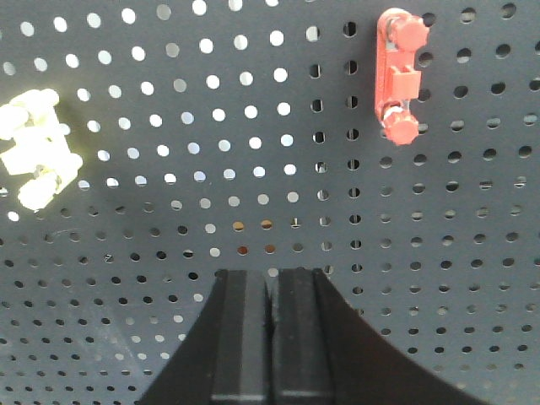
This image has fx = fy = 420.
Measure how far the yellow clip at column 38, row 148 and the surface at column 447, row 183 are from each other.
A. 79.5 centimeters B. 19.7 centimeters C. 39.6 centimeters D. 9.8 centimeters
B
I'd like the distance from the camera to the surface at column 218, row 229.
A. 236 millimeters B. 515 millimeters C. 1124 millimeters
A
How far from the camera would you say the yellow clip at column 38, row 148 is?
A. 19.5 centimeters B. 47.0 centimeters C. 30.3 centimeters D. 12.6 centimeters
A
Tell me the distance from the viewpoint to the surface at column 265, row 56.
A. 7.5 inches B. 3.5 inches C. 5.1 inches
A
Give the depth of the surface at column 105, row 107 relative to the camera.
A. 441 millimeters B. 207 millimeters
B
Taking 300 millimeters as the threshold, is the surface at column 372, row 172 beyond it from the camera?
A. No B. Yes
A
